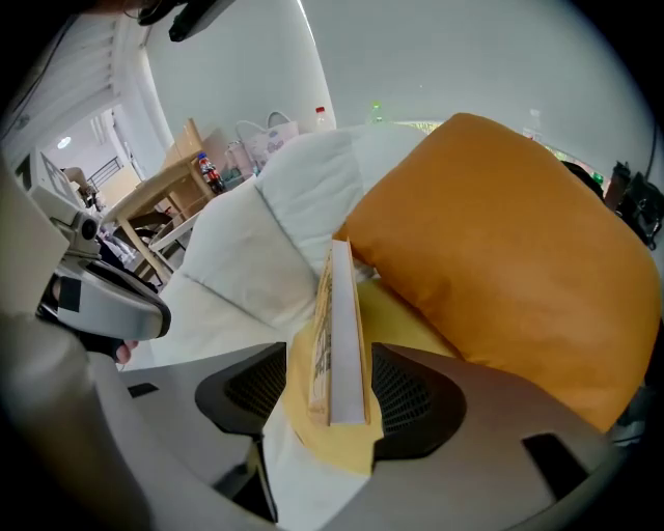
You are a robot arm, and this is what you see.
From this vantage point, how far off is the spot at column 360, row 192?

The depth is 30.3 centimetres.

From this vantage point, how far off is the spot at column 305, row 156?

The depth is 28.5 centimetres.

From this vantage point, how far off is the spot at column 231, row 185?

The depth is 85.0 centimetres.

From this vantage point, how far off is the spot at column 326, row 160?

The depth is 28.6 centimetres.

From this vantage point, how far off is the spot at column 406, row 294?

The depth is 19.9 centimetres.

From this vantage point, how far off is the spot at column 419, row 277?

The depth is 16.6 centimetres.

